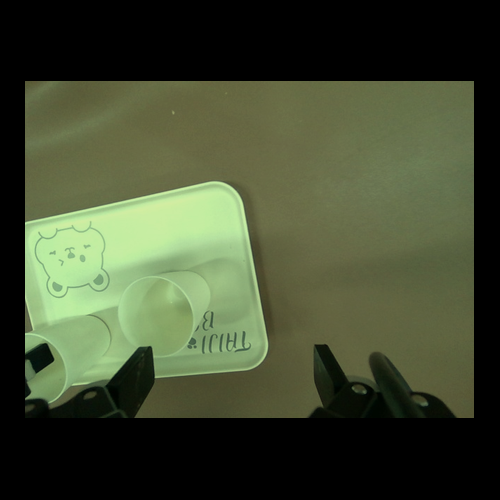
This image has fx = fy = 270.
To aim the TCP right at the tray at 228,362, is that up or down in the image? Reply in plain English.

Down, in the camera frame.

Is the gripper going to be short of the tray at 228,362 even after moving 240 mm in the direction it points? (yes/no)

No

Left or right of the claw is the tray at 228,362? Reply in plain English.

Left, judging by the image.

